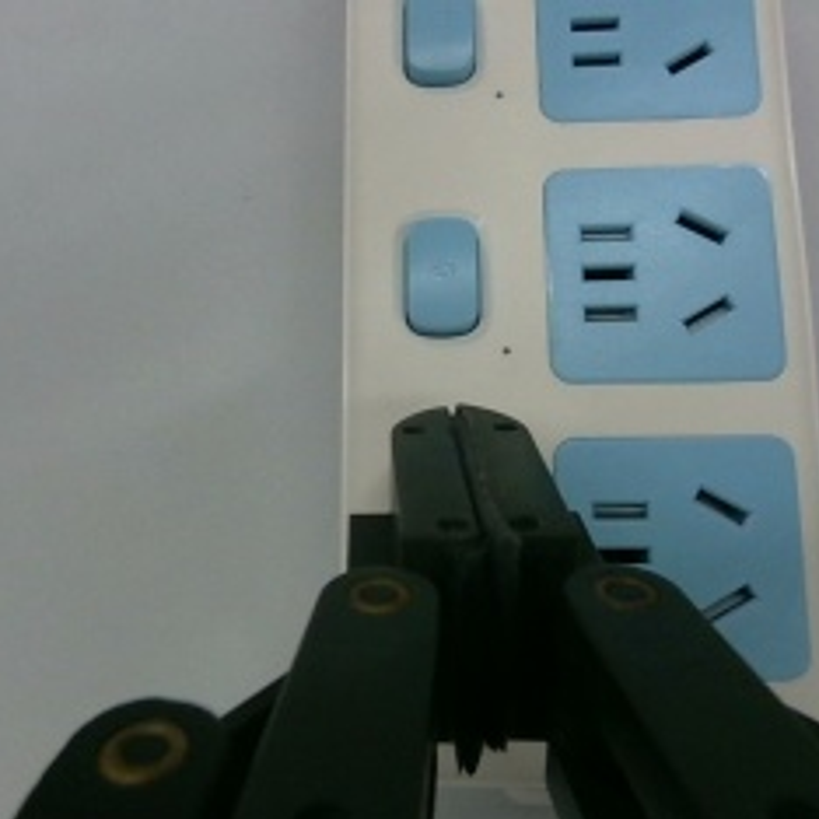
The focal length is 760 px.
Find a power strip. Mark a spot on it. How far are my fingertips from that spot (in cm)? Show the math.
Where the fingertips would meet: pixel (457, 470), depth ≈ 11.4 cm
Power strip: pixel (579, 285), depth ≈ 11.6 cm
Forward = object depth − fingertip depth = 11.6 − 11.4 = 0.2 cm
Right of the fingertips ≈ 1.9 cm
Down from the fingertips ≈ -2.8 cm
Total distance = √(forward² + right² + down²) = √(0.2² + 1.9² + (-2.8)²) = 3.4 cm
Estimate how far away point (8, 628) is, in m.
0.143
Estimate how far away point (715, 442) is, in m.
0.110
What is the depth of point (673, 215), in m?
0.116
